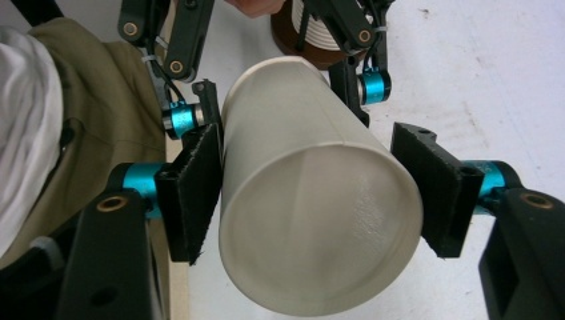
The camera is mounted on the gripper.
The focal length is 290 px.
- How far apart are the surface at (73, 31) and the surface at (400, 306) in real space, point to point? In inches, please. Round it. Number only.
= 17
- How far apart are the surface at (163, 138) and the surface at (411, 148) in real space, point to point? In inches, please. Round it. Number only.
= 12
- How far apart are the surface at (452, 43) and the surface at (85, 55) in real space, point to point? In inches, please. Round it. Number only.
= 16
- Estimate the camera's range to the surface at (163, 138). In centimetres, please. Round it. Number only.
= 34
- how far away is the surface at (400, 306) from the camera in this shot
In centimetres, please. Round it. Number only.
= 21
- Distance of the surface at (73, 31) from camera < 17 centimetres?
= No
